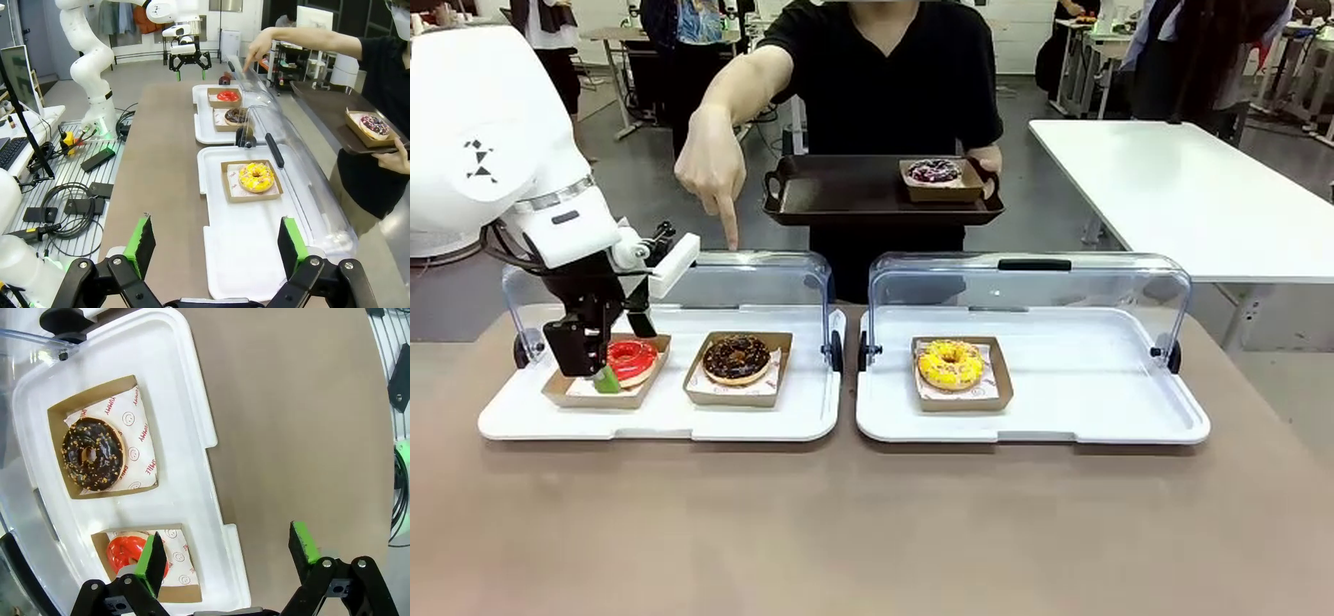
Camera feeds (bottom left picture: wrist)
Question: Roughly how far is the spot at (157, 483) from the red donut seen at (132, 555) in the actual scene, in inches? Just the number.
Answer: 4.3

Question: Need the closer of the spot at (244, 522) and the spot at (133, 363) to the camera.
Answer: spot at (133, 363)

Question: How far back from the lens is the red donut seen at (132, 555), in inches? Just the number.
Answer: 11.3

Question: How far does the camera sit from the spot at (177, 590), in inches? Just the number.
Answer: 12.8

Question: Distance from camera to the spot at (63, 484) minus distance to the spot at (157, 483): what is it, in inches? Just the number.
Answer: 1.8

Question: distance camera the spot at (196, 563)
(in inches) Just the number.
Answer: 12.3

Question: how far is it the spot at (133, 363) to the spot at (196, 563)
(in inches) Just the number.
Answer: 11.0

